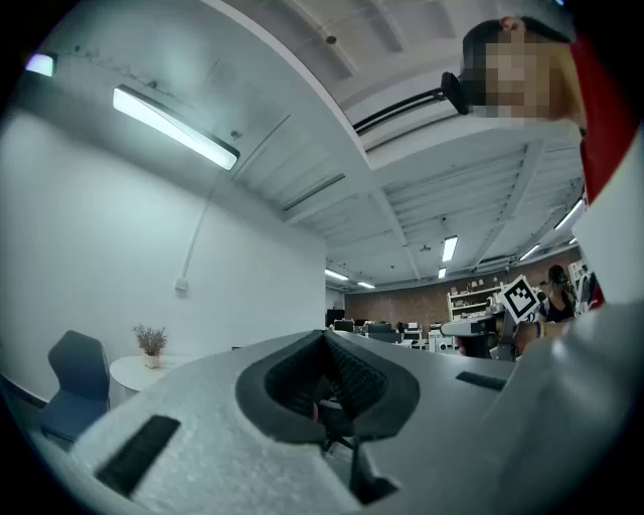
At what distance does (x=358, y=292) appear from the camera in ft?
19.508

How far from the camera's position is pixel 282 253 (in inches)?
75.73

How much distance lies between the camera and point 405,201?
72.12 inches

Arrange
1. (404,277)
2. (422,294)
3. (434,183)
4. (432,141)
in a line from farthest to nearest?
1. (404,277)
2. (422,294)
3. (434,183)
4. (432,141)

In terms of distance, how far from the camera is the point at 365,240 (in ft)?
9.404

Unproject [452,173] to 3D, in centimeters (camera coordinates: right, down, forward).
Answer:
(150.5, -94.6, 129.8)

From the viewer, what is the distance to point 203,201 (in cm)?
123.5

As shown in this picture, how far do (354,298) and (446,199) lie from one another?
4.991 m

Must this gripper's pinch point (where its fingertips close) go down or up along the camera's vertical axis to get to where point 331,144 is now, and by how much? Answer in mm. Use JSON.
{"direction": "up", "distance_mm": 891}

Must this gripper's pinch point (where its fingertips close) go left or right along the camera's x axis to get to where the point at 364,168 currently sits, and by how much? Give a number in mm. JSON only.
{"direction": "right", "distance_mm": 363}

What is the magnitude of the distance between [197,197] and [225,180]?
16.40 inches

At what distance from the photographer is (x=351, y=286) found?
18.112ft

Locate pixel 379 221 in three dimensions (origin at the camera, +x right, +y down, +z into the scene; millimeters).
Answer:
(926, -536, 2296)

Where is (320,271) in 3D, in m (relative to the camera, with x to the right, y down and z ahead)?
(-0.019, 0.261, 2.490)

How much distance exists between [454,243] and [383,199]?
4.944 ft

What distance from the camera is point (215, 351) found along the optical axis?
40.88 inches

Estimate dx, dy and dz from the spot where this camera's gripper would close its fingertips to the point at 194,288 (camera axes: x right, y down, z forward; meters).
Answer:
(-1.082, 0.226, 0.940)

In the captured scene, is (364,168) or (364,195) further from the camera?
(364,195)

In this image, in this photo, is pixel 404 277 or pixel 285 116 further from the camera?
pixel 404 277

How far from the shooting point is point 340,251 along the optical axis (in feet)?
11.070

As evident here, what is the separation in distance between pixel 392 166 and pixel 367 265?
3292 mm

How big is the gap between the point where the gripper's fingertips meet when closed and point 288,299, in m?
1.844

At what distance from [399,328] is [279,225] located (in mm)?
4909

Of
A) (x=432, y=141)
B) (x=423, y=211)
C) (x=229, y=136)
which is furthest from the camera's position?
(x=423, y=211)

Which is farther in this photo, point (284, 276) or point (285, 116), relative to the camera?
point (284, 276)

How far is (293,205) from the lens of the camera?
6.619 feet

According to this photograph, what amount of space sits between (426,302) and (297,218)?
5.190 meters
